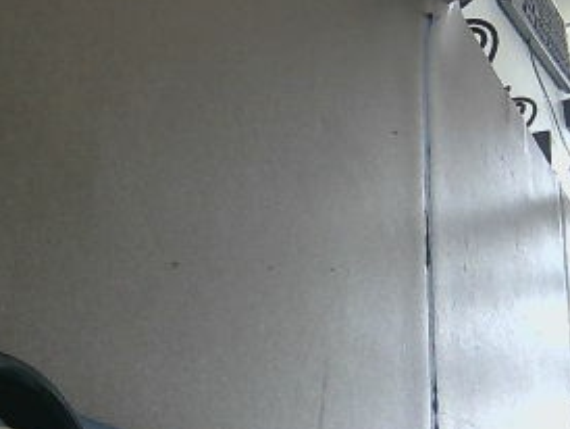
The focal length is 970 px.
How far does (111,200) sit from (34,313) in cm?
5.2

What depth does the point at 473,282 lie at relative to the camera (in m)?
0.650

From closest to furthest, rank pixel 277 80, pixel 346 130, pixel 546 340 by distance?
pixel 277 80 → pixel 346 130 → pixel 546 340

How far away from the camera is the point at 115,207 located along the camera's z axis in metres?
0.301

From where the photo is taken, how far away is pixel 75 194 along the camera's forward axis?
0.927 feet

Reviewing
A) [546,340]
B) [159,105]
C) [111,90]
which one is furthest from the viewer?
[546,340]

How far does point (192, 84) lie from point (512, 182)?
493mm

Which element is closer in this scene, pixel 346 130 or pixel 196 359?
pixel 196 359

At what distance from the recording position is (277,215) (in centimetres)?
40.5

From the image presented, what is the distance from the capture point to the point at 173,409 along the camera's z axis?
315 millimetres

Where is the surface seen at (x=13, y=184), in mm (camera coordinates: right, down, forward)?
(-74, -8, 258)

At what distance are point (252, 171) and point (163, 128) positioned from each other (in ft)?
0.216

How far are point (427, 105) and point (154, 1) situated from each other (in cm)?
30.9

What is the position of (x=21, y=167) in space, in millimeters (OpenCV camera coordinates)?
(-73, -13, 263)

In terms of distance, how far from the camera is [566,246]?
0.952 metres

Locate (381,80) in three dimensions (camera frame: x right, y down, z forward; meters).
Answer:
(0.054, -0.076, 0.547)

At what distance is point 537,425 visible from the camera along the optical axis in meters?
0.747

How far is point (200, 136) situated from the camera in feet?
1.166

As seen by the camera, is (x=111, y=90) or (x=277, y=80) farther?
(x=277, y=80)

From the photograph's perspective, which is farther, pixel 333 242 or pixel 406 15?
pixel 406 15

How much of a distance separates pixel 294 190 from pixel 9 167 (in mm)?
184

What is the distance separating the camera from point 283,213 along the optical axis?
0.411 metres

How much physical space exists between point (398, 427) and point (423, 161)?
0.561ft
